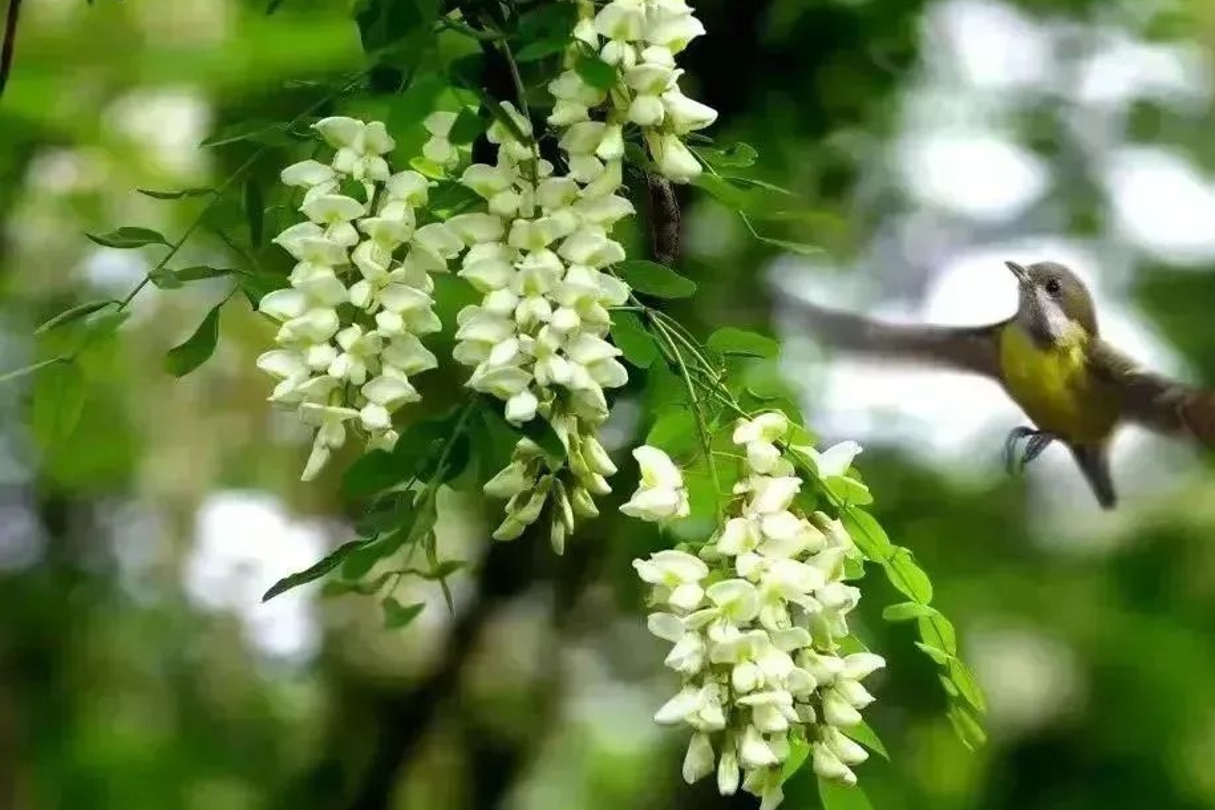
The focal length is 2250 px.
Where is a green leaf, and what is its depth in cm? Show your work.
Location: (315, 568)
Edge pixels: (260, 600), (368, 542)
Size in pixels = √((368 - 260)² + (600 - 542)²) = 123 px
Physical size ≈ 3.5 cm
Distance from the camera = focal length × physical size / size in pixels = 2250 × 3.5 / 123 = 64.0 cm
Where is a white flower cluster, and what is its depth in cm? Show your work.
Location: (542, 310)
Edge pixels: (507, 102), (559, 546)
Size in pixels = √((559 - 507)² + (546 - 102)²) = 447 px
Physical size ≈ 13.0 cm
Distance from the camera = focal length × physical size / size in pixels = 2250 × 13.0 / 447 = 65.4 cm
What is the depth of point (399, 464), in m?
0.660
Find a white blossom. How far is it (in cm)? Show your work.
Location: (760, 624)
Edge pixels: (740, 424), (774, 809)
Size in pixels = √((774 - 740)² + (809 - 424)²) = 386 px
Physical size ≈ 11.5 cm
Distance from the camera = focal length × physical size / size in pixels = 2250 × 11.5 / 386 = 67.0 cm
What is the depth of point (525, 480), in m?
0.680
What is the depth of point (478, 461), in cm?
65.0
